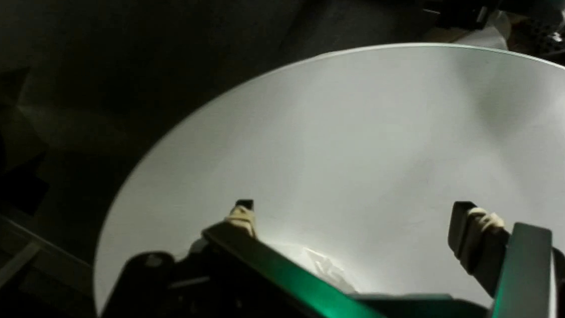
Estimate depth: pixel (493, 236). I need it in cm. 13.0 centimeters
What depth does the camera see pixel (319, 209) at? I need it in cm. 49.1 centimeters
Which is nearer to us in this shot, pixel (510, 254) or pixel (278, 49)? pixel (510, 254)
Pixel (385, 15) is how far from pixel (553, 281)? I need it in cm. 144.4 centimeters
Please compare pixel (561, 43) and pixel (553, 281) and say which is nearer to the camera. pixel (553, 281)
